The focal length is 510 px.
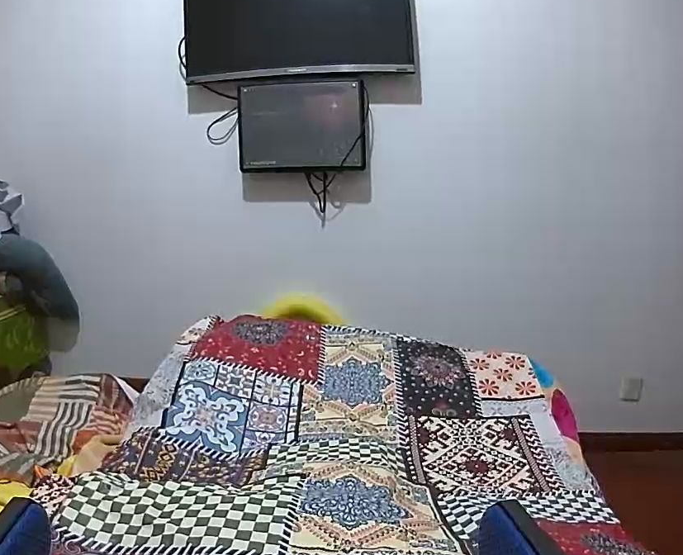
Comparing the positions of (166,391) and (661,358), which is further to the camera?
(661,358)

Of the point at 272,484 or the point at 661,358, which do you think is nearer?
the point at 272,484

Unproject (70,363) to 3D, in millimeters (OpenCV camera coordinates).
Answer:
(-1085, 325, 1828)

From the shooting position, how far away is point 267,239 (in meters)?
1.695

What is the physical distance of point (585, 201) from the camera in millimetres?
1584

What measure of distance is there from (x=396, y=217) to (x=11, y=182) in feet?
4.837

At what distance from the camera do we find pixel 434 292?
5.538 ft

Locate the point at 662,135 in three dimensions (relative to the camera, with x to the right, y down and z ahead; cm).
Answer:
(115.6, -54.9, 151.5)

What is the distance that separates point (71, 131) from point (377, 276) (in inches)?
48.51

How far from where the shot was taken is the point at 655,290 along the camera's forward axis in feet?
5.298

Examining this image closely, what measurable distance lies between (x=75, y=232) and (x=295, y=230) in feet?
2.728

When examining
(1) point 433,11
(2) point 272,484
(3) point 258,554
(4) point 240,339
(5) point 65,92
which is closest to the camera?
(3) point 258,554

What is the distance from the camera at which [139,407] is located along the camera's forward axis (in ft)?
2.670

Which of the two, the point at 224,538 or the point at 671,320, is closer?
the point at 224,538

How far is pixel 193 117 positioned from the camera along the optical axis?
64.30 inches

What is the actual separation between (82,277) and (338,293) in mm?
962

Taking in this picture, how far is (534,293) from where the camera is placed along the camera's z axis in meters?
1.658

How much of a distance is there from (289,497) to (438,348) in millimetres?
580

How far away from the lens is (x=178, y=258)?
1.726 m

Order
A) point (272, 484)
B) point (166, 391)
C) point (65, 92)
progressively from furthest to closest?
1. point (65, 92)
2. point (166, 391)
3. point (272, 484)

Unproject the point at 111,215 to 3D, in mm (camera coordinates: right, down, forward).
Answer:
(-814, -247, 1707)

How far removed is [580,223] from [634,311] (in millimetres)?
387

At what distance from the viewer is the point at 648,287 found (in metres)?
1.616
